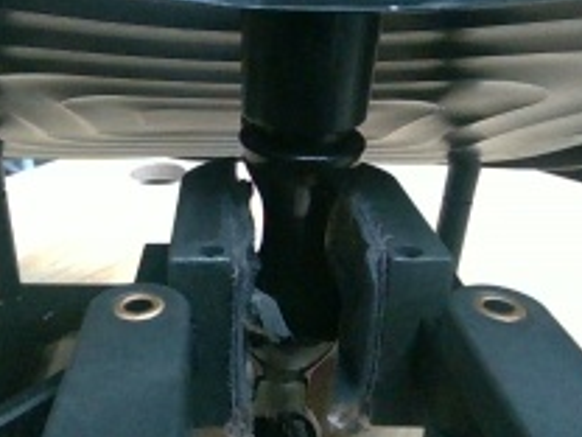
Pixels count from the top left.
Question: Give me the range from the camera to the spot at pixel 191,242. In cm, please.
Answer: Roughly 8.3 cm.

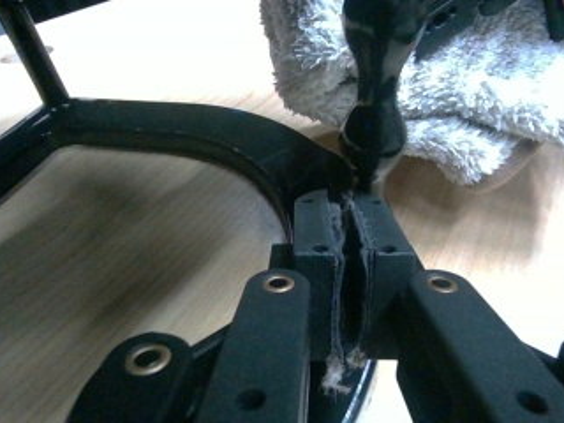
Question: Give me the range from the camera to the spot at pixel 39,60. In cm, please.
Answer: Roughly 26.8 cm.

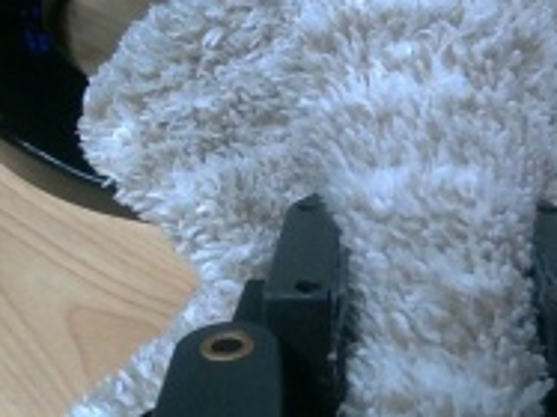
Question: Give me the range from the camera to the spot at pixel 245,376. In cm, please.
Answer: Roughly 6.7 cm.

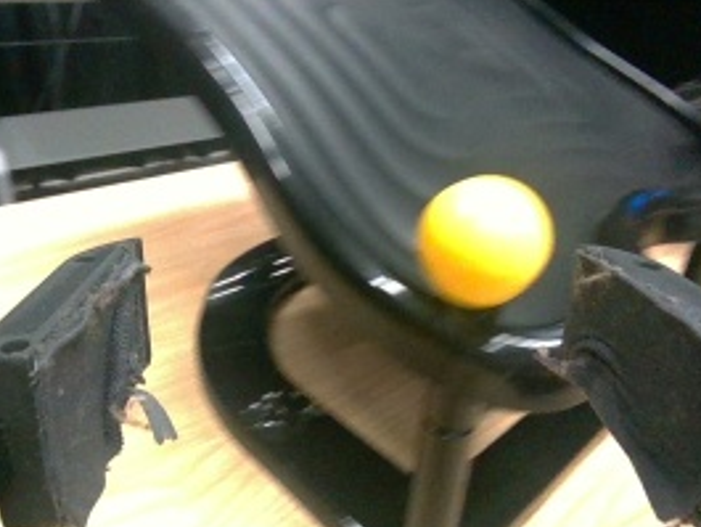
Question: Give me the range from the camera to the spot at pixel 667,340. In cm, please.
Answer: Roughly 8.0 cm.

